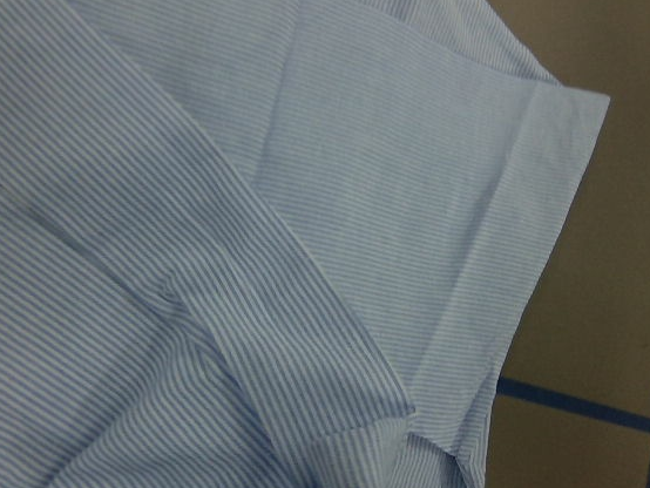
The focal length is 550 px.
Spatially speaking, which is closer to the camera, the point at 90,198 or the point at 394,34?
the point at 90,198

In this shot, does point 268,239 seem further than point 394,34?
No

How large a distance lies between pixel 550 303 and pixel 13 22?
0.302m

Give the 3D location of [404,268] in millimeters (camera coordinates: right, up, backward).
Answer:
(39, -12, -270)

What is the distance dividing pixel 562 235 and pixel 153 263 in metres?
0.246

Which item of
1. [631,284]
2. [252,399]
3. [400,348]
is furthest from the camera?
[631,284]

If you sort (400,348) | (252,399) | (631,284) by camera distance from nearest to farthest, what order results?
1. (252,399)
2. (400,348)
3. (631,284)

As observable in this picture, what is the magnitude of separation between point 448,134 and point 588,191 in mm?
121

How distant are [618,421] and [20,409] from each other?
344 mm

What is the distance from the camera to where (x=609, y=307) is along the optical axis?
0.353 meters

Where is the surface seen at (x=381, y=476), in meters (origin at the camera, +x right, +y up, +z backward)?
(0.018, -0.073, -0.172)

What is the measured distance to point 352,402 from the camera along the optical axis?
0.620ft

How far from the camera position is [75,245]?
0.201m

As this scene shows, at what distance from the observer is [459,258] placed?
28.2 cm

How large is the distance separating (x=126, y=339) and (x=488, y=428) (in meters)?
0.184

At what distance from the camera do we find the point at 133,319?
209 mm

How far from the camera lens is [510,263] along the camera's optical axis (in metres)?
0.291

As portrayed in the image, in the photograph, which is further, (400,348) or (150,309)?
(400,348)

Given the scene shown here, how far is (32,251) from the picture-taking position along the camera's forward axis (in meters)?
0.194

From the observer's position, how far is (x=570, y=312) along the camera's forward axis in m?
0.335

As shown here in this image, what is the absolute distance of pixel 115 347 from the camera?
0.673 ft

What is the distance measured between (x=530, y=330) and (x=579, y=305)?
0.147 ft

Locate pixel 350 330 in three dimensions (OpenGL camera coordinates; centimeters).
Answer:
(0.9, -3.2, -20.1)
